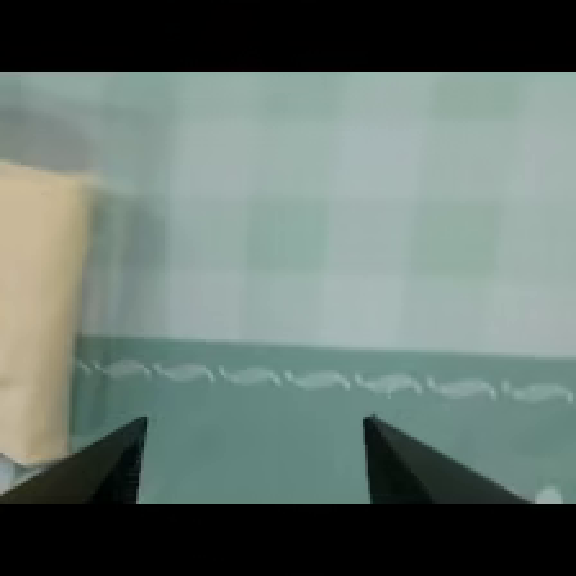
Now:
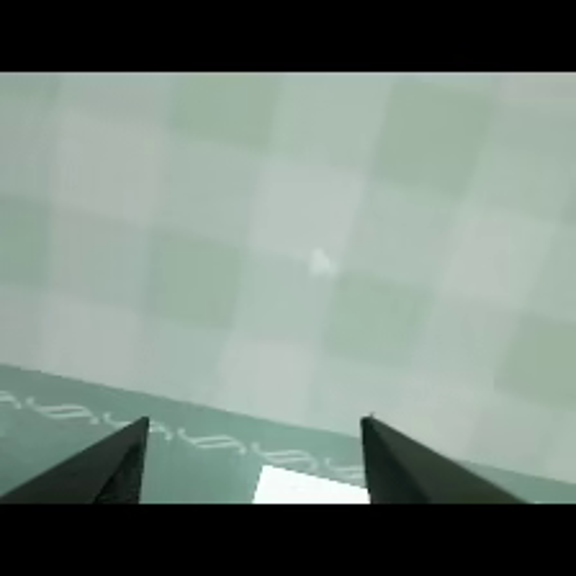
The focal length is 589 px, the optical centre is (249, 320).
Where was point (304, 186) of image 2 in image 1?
[393, 146]
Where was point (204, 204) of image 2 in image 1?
[311, 178]
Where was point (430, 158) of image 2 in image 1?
[501, 99]
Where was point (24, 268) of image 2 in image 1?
[174, 259]
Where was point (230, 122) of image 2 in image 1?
[323, 106]
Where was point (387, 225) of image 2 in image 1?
[473, 165]
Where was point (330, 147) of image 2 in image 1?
[410, 109]
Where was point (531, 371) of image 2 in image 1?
out of view
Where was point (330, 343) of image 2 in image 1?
[442, 283]
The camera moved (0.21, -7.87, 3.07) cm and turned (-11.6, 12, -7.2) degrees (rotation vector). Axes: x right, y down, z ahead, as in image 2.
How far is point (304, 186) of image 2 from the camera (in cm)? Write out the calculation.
Match in image 1: (393, 146)
Lens distortion: small
Without the rotation = (393, 146) rotated by (11.6, -12, 7.2) degrees = (302, 28)
Disparity in y = 28 - 186 = -158 px
Pixels from centre = 28 - 320 = -292 px
Depth = (focal length · move down - pixels from centre · move ahead) / disparity = (589 · (-7.87) - (-292) · 3.07) / (-158) = (-4635.43 - (-896.44)) / (-158) = -3738.99 / (-158) = 23.7 cm
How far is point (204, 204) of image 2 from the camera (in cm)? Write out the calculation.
Match in image 1: (311, 178)
Lens distortion: small
Without the rotation = (311, 178) rotated by (11.6, -12, 7.2) degrees = (214, 46)
Disparity in y = 46 - 204 = -158 px
Pixels from centre = 46 - 320 = -274 px
Depth = (focal length · move down - pixels from centre · move ahead) / disparity = (589 · (-7.87) - (-274) · 3.07) / (-158) = (-4635.43 - (-841.18)) / (-158) = -3794.25 / (-158) = 24.0 cm
